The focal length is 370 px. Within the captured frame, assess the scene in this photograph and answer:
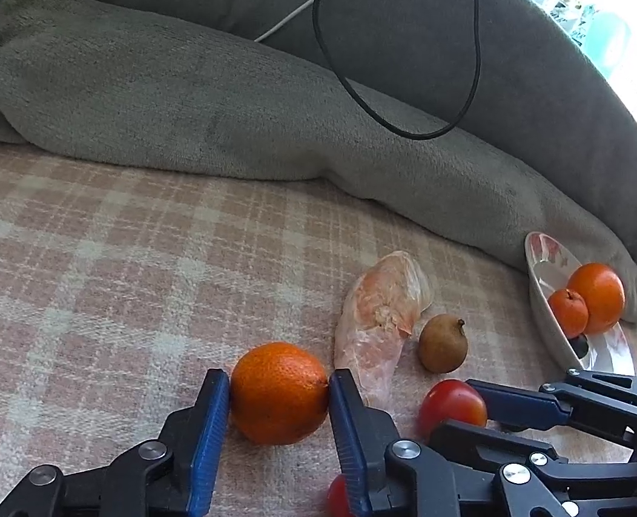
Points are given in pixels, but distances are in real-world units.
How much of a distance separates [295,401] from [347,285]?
0.094 metres

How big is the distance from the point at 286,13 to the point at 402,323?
196 millimetres

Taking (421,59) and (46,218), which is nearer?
(46,218)

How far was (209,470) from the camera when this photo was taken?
7.6 cm

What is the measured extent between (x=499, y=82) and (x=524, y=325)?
0.613 feet

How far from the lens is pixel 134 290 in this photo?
0.458ft

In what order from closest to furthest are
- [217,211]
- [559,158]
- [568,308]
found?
[217,211], [568,308], [559,158]

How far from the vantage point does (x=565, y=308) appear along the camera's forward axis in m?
0.241

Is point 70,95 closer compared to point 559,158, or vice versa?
point 70,95

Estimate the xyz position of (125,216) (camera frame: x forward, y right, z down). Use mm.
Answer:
(163, -93, -22)

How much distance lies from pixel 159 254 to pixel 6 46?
0.507 feet

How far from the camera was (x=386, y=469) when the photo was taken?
0.244ft

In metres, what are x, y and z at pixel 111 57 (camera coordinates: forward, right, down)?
(0.162, -0.111, -0.115)

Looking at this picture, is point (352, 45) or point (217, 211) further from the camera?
point (352, 45)

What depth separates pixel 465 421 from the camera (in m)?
0.142

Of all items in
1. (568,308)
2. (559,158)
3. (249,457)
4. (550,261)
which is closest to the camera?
(249,457)

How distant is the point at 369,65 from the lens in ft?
0.753

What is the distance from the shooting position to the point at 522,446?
0.376 ft

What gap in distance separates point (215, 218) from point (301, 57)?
0.413ft

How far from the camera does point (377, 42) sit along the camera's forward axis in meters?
0.217

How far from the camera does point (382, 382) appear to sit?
153mm

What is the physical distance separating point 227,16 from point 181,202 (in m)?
0.129

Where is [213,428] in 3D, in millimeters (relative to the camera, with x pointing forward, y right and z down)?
(87, -27, 44)
